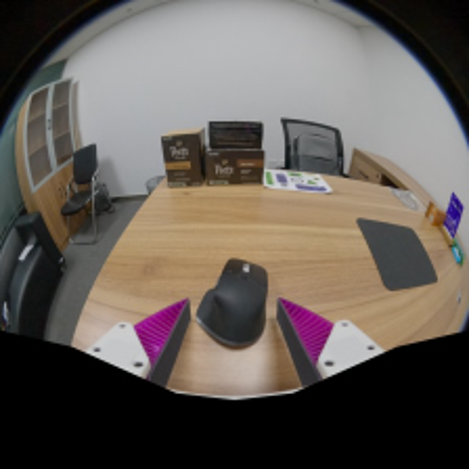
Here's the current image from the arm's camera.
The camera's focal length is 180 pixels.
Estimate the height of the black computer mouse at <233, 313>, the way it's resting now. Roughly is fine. 5cm
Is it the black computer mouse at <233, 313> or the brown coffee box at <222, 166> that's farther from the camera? the brown coffee box
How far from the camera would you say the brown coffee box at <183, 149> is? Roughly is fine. 40cm
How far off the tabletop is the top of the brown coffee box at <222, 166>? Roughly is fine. 9cm
